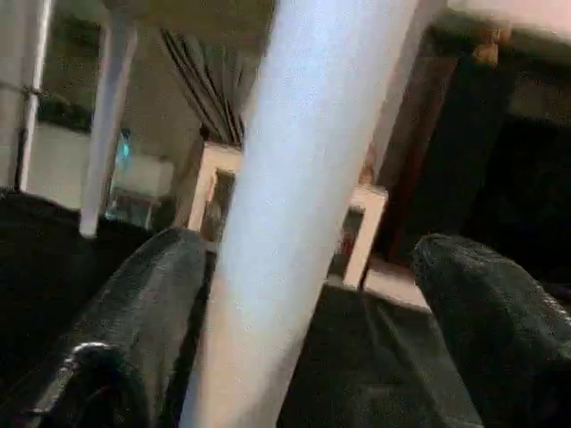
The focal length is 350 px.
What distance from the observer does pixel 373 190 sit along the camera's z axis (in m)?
1.196

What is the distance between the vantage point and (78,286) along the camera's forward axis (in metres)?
0.456

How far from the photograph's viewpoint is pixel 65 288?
0.444m

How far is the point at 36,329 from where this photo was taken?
0.354 meters

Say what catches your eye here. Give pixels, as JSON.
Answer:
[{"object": "tube", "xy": [293, 196]}]
